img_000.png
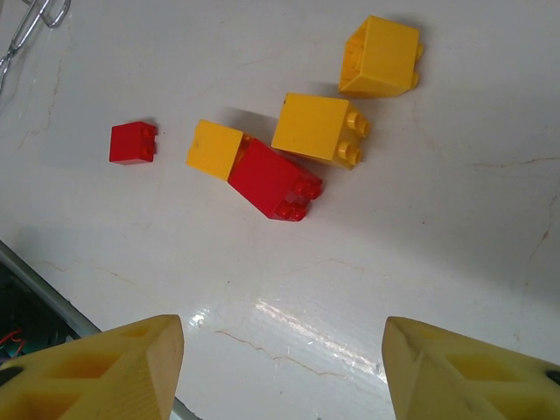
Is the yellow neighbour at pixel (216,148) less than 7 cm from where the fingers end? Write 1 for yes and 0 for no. 0
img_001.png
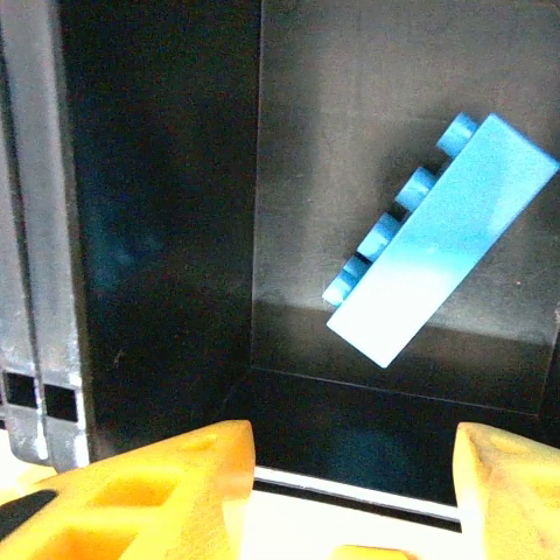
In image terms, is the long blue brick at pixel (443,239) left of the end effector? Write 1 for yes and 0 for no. 0
